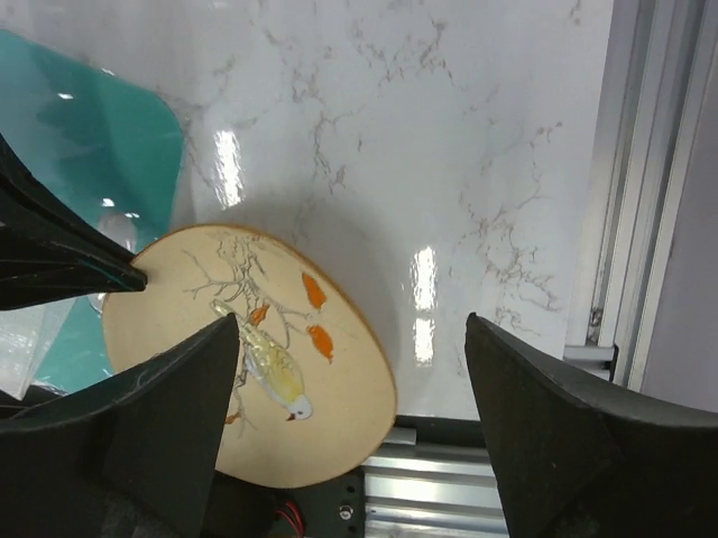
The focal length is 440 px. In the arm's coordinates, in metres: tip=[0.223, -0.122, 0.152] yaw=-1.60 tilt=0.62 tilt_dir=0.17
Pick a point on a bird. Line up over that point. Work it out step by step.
Bird: at (270, 363)
Where the gripper would land: (383, 247)
Error right in the picture ≈ -0.075 m
Error up in the picture ≈ -0.078 m
Picture right, in the arm's axes = (cos(yaw), sin(yaw)) = (cos(-1.60), sin(-1.60)) = (-0.029, -1.000)
Picture up, in the arm's axes = (-sin(yaw), cos(yaw)) = (1.000, -0.029)
Move = error right · picture right + error up · picture up = -0.075 · (-0.029, -1.000) + (-0.078) · (1.000, -0.029) = (-0.076, 0.077) m
Goal = tip + move = (0.223, -0.122) + (-0.076, 0.077) = (0.147, -0.045) m
Distance to move = √((-0.076)² + 0.077²) = 0.108 m
Lined up before moving (within 0.02 m)? 0.108 ≥ 0.02, so no
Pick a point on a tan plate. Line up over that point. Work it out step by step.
Tan plate: at (312, 404)
Where the gripper would land: (383, 247)
Error right in the picture ≈ -0.047 m
Error up in the picture ≈ -0.108 m
Picture right, in the arm's axes = (cos(yaw), sin(yaw)) = (cos(-1.60), sin(-1.60)) = (-0.029, -1.000)
Picture up, in the arm's axes = (-sin(yaw), cos(yaw)) = (1.000, -0.029)
Move = error right · picture right + error up · picture up = -0.047 · (-0.029, -1.000) + (-0.108) · (1.000, -0.029) = (-0.107, 0.050) m
Goal = tip + move = (0.223, -0.122) + (-0.107, 0.050) = (0.116, -0.072) m
Distance to move = √((-0.107)² + 0.050²) = 0.118 m
Lined up before moving (within 0.02 m)? 0.118 ≥ 0.02, so no
